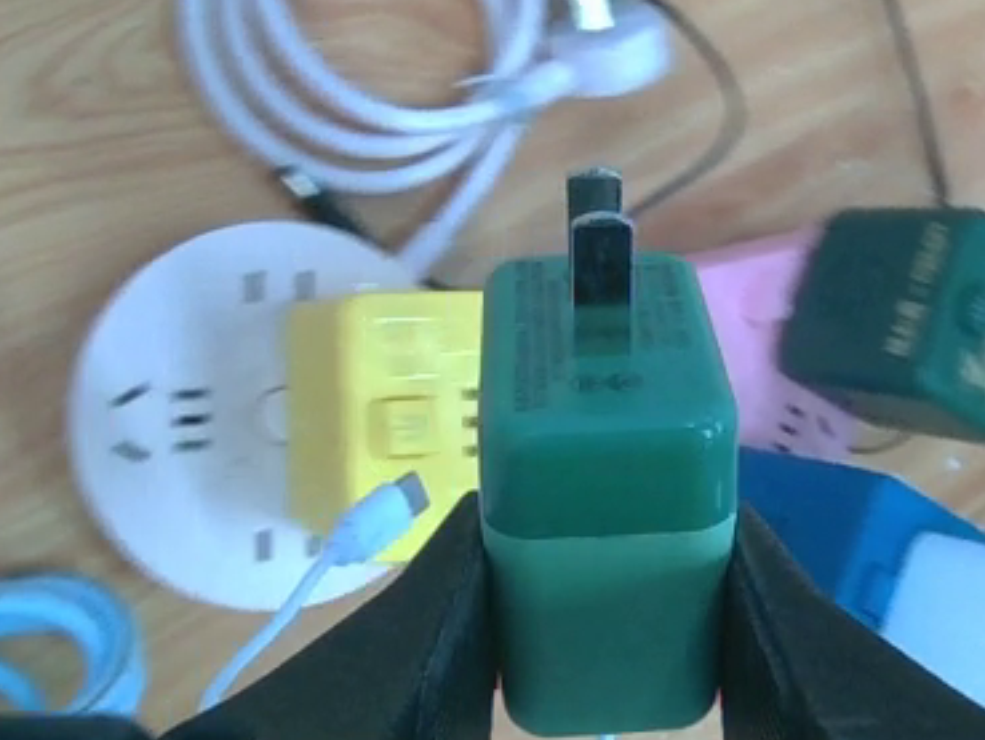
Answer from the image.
how wide would u say the green plug at x=604, y=415 is
Roughly is fine. -> About 1 inch.
